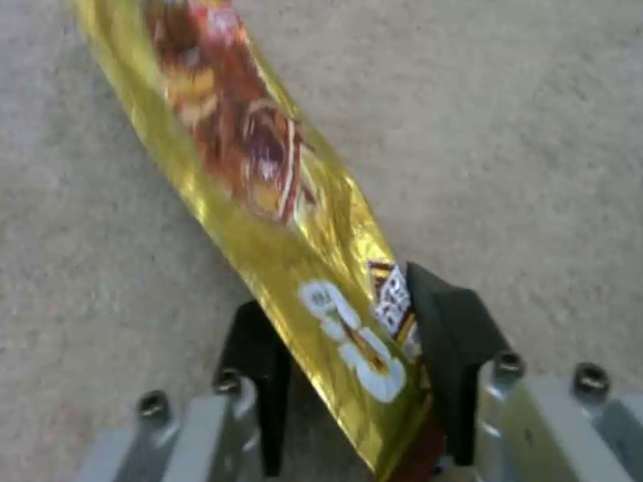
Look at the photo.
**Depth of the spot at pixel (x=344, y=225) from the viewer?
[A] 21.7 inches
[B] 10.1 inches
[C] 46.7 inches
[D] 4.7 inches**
D

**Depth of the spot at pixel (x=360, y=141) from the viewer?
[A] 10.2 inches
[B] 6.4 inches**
B

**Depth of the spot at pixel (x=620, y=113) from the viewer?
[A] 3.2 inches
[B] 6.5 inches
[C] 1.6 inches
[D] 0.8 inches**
B

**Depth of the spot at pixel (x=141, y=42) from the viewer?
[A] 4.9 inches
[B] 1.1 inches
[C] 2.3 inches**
A

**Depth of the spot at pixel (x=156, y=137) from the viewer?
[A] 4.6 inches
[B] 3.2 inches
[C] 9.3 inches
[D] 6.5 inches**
A

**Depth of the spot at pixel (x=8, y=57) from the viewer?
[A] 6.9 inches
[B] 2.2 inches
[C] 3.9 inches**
A

